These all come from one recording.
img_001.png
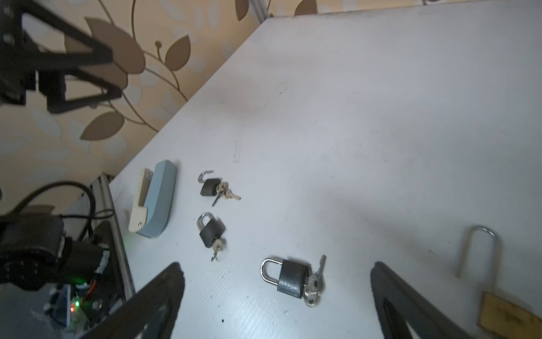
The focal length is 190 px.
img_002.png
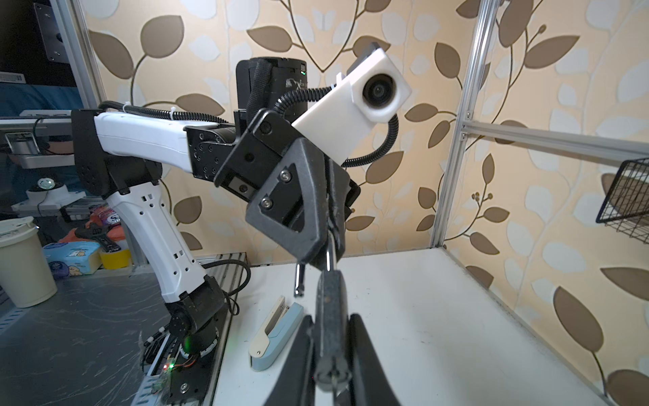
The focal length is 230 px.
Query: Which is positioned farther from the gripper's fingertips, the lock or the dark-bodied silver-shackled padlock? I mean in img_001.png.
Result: lock
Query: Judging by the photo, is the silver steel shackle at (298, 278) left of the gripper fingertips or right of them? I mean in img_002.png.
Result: left
